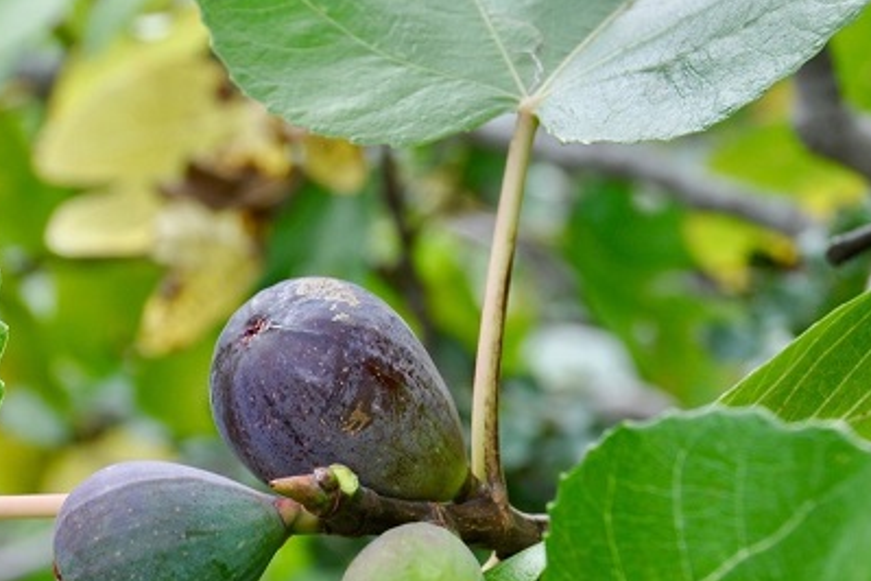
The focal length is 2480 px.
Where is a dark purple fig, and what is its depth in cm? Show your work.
Pixel: (335, 392)
Edges: (223, 328), (468, 472)
Span in the image = sqrt((468 - 223)^2 + (472 - 328)^2) = 284 px
Actual span ≈ 5.2 cm
Distance = focal length * actual span / span in the image = 2480 * 5.2 / 284 = 45.4 cm
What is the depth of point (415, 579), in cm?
42.1
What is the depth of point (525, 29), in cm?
53.9
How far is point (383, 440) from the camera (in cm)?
45.1
